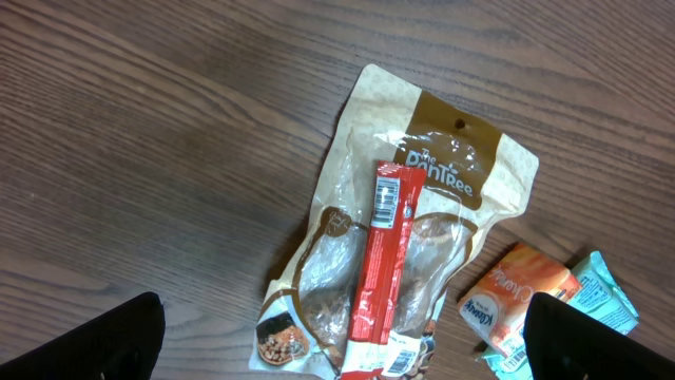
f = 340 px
Depth-wise, along the approach, the small orange packet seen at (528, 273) lies in front of the fingers by 13 centimetres.
In the left-right direction, the beige-and-brown Pantree snack bag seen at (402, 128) is displaced from the claw by 4 centimetres to the right.
The horizontal offset in the image from the tool tip to the small orange packet is 14 centimetres to the right.
